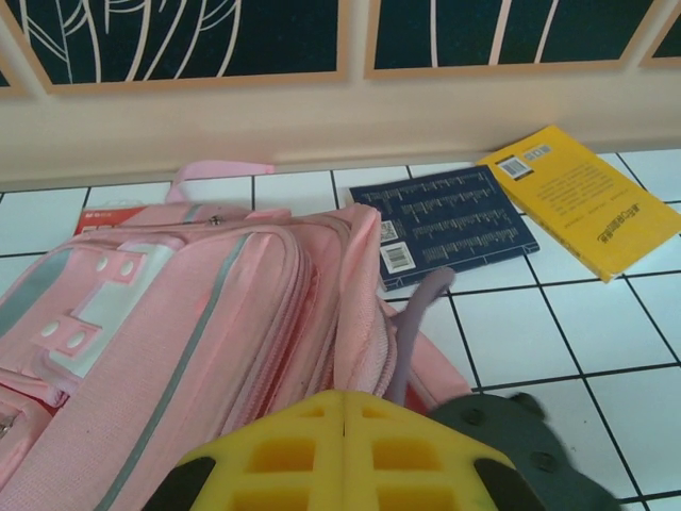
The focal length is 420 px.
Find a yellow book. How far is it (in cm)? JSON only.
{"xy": [599, 215], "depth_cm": 48.9}
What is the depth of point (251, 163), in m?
0.557
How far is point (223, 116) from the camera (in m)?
0.505
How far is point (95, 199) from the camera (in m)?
0.502
